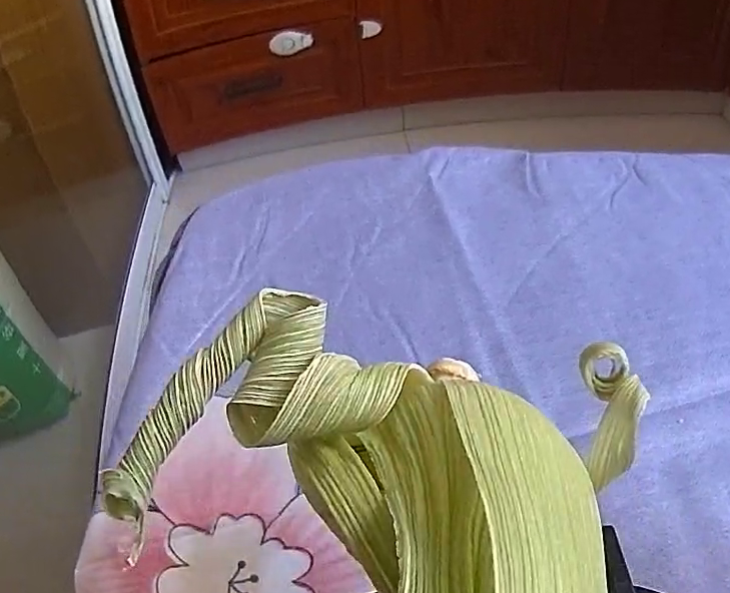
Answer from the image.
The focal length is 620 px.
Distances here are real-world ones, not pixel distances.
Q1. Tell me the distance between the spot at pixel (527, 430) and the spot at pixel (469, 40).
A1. 1.159 m

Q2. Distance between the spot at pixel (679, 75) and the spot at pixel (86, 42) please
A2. 1.193 m

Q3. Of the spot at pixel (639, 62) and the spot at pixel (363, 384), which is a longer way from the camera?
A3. The spot at pixel (639, 62)

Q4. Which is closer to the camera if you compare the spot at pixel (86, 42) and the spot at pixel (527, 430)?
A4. The spot at pixel (527, 430)

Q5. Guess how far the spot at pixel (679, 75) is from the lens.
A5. 1.179 m

